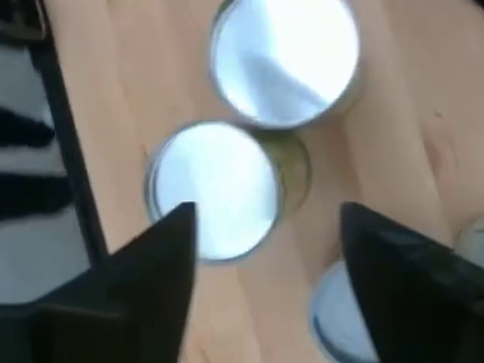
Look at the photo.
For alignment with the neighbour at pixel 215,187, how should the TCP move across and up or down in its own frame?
0.019 m to the left and 0.027 m down
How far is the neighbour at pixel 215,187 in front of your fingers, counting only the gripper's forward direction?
0.072 m
